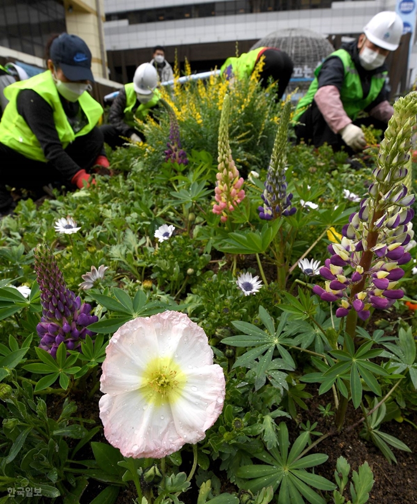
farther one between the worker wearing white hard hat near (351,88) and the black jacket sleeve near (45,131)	the worker wearing white hard hat
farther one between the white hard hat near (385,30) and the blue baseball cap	the white hard hat
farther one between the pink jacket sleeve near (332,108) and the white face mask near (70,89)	the pink jacket sleeve
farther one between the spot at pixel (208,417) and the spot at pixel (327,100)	the spot at pixel (327,100)
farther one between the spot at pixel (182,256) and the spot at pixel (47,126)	the spot at pixel (47,126)
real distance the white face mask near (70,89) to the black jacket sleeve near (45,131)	0.7 ft
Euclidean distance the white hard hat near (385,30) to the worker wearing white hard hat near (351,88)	1.1 ft
